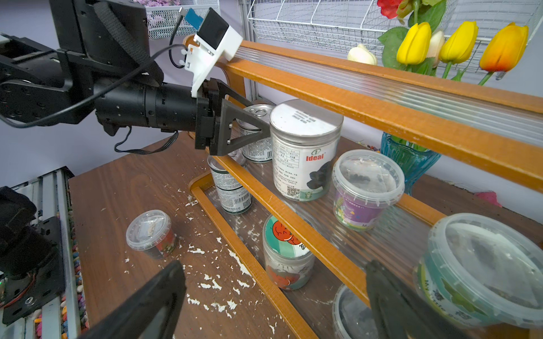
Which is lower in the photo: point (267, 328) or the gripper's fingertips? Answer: point (267, 328)
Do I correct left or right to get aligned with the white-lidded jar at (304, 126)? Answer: right
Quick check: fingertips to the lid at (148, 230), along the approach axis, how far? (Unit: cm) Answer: 19
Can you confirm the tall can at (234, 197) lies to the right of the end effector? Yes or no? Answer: no
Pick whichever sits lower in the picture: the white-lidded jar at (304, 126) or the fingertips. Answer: the fingertips
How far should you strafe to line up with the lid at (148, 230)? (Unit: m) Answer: left by 0.22
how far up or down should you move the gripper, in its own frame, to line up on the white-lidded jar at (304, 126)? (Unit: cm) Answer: up by 3
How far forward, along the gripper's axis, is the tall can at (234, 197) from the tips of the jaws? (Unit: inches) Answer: 10
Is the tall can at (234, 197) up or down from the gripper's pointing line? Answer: down
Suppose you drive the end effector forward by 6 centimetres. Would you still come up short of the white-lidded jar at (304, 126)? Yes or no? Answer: yes
